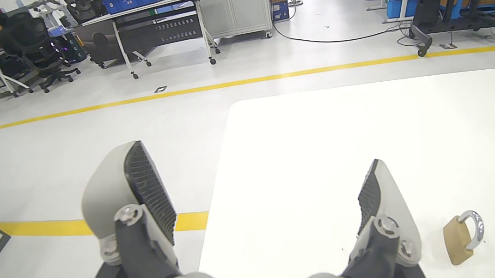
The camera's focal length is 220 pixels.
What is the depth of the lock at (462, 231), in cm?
22.0
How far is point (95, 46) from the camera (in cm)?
322.3
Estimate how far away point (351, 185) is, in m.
0.329
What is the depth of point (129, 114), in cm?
212.7
